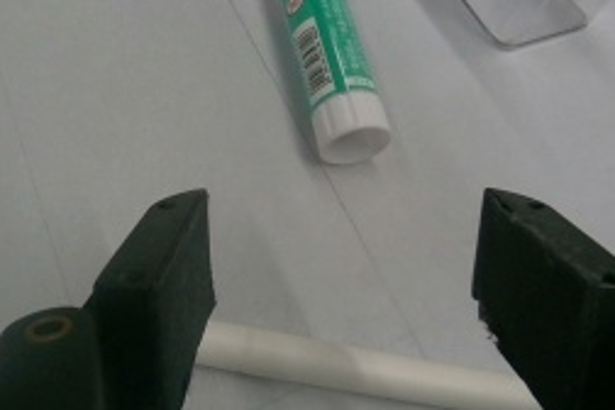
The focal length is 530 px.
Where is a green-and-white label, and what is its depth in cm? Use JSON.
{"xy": [325, 37], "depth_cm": 18.6}
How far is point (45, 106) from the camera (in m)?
0.183
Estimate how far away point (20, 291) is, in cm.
15.4
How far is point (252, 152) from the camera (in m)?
0.189
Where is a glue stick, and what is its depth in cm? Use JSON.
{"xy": [345, 108], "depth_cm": 17.4}
